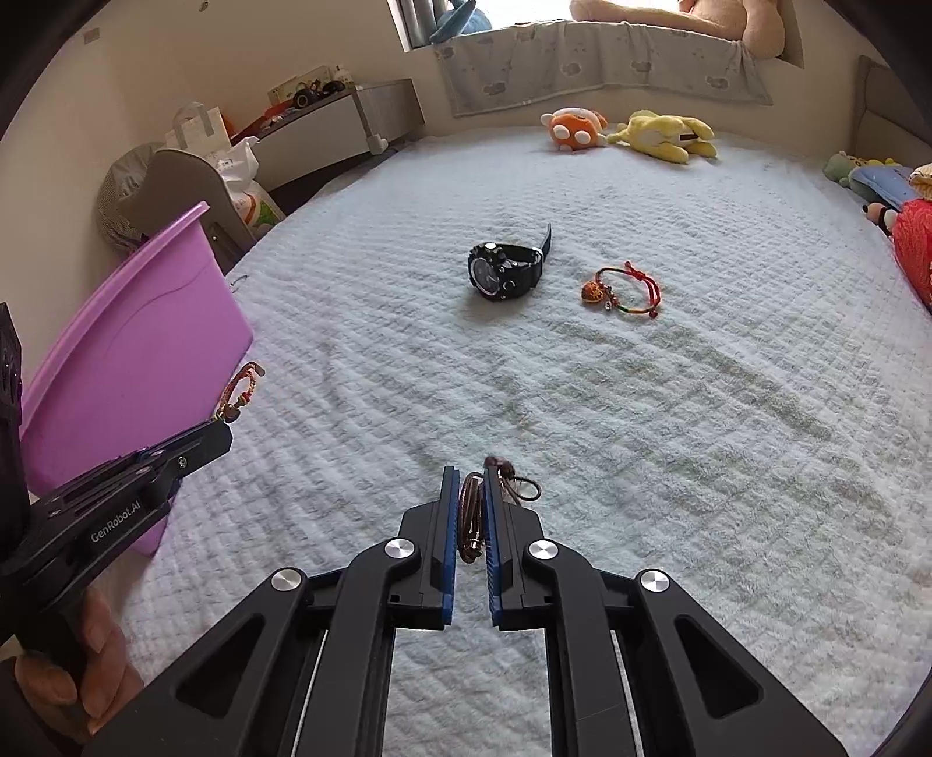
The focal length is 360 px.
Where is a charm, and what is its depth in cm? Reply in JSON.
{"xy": [627, 289], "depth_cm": 28.6}
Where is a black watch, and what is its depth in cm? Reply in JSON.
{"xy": [505, 270], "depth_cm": 29.8}
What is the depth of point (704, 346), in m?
0.229
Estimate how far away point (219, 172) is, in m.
0.599
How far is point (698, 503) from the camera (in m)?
0.165
